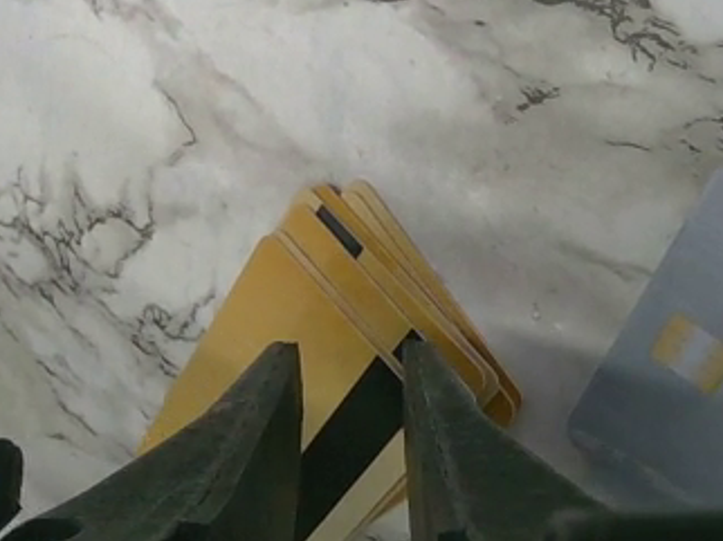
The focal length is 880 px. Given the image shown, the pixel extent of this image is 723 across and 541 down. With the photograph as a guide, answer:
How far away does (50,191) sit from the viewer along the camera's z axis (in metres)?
0.23

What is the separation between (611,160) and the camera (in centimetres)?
14.0

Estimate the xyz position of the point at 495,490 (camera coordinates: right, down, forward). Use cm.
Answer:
(1.3, 2.1, 8.3)

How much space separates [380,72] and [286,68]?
2.3cm

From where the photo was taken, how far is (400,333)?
168 mm

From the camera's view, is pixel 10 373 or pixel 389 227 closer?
pixel 389 227

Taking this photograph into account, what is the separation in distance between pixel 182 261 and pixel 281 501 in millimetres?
96

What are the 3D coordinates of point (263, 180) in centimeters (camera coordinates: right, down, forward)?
(-2.1, -1.9, 18.7)

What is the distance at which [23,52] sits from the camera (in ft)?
0.75

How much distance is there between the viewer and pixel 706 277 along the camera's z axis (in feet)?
0.42

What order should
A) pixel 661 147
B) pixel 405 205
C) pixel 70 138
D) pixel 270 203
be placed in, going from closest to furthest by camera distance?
1. pixel 661 147
2. pixel 405 205
3. pixel 270 203
4. pixel 70 138

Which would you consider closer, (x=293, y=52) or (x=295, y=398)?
(x=295, y=398)

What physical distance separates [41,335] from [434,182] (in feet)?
0.46

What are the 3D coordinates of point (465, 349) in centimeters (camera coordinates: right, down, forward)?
(1.9, 1.4, 16.2)

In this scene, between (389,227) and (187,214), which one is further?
(187,214)

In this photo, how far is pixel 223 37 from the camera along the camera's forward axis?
0.605ft

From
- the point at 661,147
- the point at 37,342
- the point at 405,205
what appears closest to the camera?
the point at 661,147

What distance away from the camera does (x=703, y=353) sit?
132 millimetres

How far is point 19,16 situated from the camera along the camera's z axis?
0.740ft

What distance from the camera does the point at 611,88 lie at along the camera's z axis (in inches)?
5.41

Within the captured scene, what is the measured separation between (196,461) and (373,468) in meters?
0.09

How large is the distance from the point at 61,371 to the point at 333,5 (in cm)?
13.8

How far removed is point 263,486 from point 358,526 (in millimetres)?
87
